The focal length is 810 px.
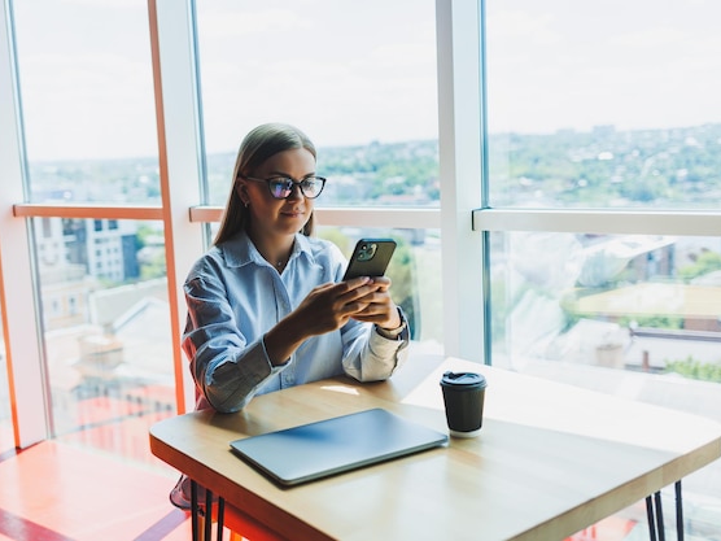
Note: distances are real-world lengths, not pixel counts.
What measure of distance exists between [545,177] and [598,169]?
0.16 metres

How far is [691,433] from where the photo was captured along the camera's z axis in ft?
4.43

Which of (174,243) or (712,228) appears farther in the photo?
(174,243)

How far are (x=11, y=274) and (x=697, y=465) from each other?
3175 millimetres

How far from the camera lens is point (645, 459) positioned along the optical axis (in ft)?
4.11

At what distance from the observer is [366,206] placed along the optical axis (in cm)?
262

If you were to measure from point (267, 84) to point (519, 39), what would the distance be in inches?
39.6

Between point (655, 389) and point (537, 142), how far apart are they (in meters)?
0.73

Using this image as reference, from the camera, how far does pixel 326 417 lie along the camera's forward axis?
1509 millimetres

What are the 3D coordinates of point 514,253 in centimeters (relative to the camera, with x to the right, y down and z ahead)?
(44, -5, 231)

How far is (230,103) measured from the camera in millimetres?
2978

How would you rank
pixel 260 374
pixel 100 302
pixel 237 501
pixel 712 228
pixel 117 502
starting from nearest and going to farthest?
pixel 237 501 < pixel 260 374 < pixel 712 228 < pixel 117 502 < pixel 100 302

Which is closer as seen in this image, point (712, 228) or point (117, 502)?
point (712, 228)

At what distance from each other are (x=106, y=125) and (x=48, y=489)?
149cm

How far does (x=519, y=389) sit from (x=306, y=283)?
577 millimetres

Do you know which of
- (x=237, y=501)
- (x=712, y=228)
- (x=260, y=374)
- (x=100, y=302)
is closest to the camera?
(x=237, y=501)

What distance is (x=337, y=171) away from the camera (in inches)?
106

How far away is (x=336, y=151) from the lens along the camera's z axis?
2.70 meters

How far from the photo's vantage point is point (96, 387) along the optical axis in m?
3.64

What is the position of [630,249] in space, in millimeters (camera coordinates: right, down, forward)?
(690, -53, 2084)

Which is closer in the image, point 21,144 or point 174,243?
point 174,243

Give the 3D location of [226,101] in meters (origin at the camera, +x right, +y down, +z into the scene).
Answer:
(-0.50, -0.62, 2.99)

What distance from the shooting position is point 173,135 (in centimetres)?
291
